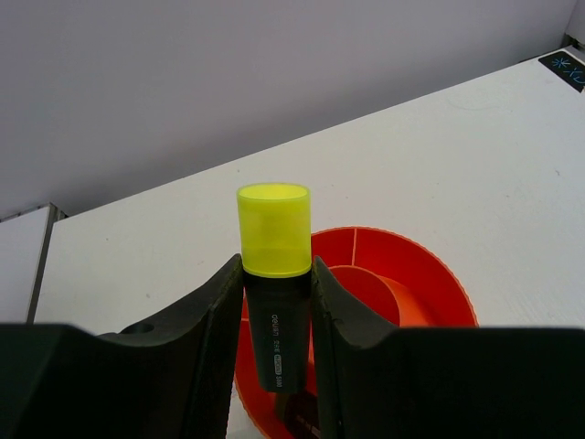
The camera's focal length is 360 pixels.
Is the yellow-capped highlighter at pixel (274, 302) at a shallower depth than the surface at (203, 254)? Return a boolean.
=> true
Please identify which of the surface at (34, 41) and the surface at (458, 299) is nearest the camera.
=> the surface at (458, 299)
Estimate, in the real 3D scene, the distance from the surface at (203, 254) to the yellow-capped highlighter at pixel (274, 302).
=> 0.270 m
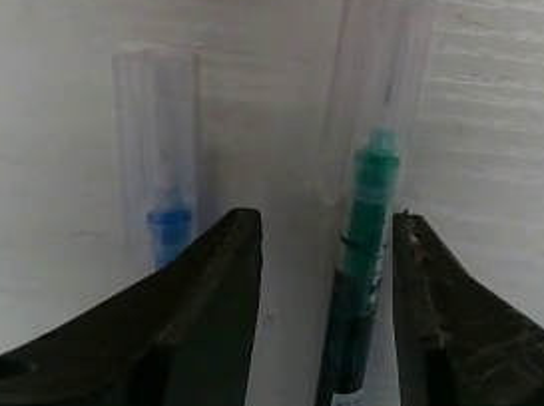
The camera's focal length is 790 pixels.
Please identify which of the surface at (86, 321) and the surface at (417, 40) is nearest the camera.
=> the surface at (86, 321)
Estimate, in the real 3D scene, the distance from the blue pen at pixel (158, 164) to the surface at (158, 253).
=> 0.018 m
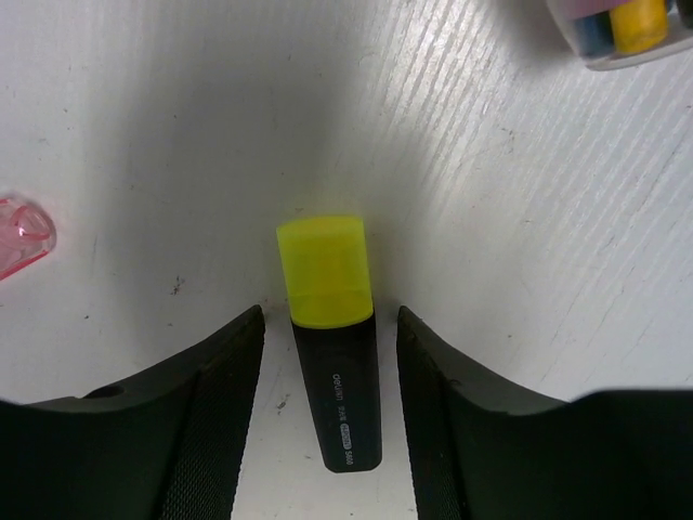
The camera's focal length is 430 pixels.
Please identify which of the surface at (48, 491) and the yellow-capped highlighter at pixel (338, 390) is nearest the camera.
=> the surface at (48, 491)
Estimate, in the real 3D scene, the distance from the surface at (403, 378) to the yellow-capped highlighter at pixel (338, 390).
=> 0.036 m
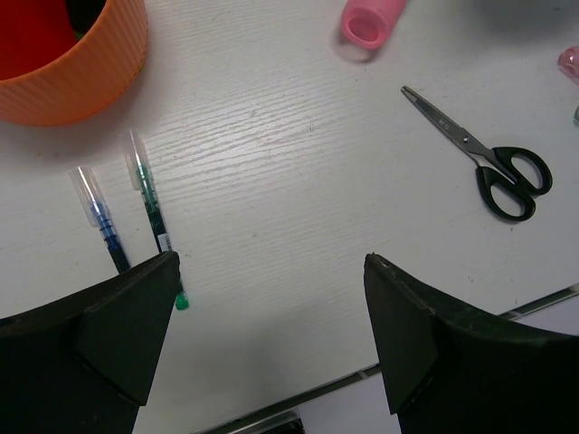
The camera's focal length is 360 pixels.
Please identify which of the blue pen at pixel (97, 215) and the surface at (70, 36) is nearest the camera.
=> the surface at (70, 36)
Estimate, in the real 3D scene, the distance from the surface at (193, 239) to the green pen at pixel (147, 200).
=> 0.045 m
